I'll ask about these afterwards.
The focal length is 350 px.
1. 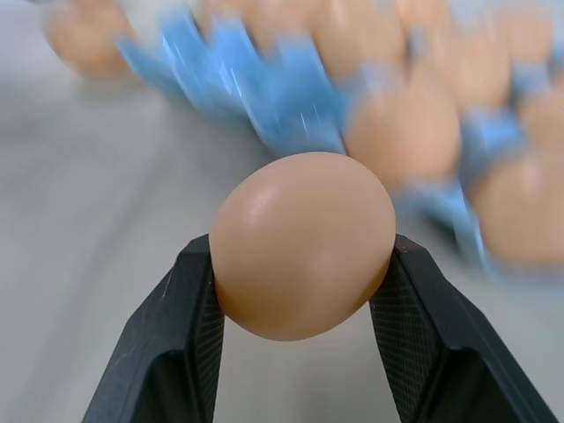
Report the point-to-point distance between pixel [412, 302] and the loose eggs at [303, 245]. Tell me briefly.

Around 0.9 in.

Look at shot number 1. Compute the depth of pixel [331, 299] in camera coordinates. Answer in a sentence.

I'd say 2.7 in.

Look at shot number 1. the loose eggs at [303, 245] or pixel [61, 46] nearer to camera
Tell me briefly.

Going with the loose eggs at [303, 245].

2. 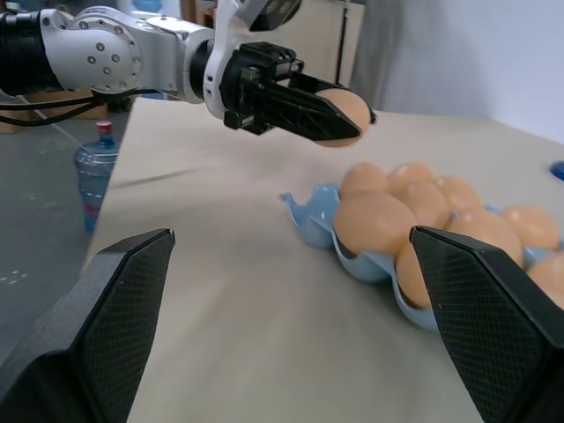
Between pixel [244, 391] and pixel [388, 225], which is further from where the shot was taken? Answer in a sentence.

Pixel [388, 225] is farther.

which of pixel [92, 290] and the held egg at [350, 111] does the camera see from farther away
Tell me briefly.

The held egg at [350, 111], by depth.

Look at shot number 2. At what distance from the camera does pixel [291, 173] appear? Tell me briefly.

Around 15.3 in.

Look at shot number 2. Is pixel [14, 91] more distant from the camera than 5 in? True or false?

True.

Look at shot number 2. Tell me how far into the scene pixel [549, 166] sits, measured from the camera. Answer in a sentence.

It's about 20.9 in away.

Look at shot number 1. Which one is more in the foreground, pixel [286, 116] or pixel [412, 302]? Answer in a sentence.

Pixel [412, 302] sits closer.

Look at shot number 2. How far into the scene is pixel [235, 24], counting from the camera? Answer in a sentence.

Its depth is about 8.7 in.

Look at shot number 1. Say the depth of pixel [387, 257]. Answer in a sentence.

Its depth is about 2.9 in.

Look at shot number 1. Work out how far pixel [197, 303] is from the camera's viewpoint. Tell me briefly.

Roughly 2.4 in.

